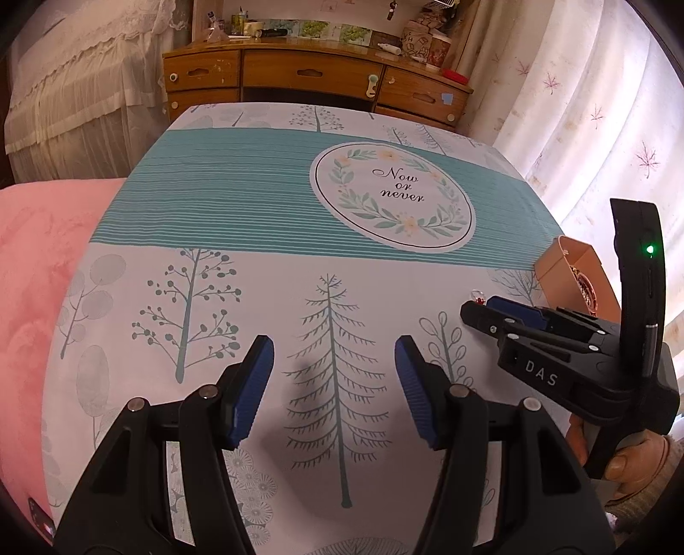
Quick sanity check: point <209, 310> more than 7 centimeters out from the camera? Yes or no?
Yes.
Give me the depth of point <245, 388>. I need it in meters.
Maybe 0.078 meters.
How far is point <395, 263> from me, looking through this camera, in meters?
Roughly 0.217 meters from the viewpoint.
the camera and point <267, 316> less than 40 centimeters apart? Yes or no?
Yes.
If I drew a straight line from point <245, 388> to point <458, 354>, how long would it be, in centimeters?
They're about 15.9 centimeters apart.
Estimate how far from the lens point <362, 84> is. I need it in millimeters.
752 millimeters.
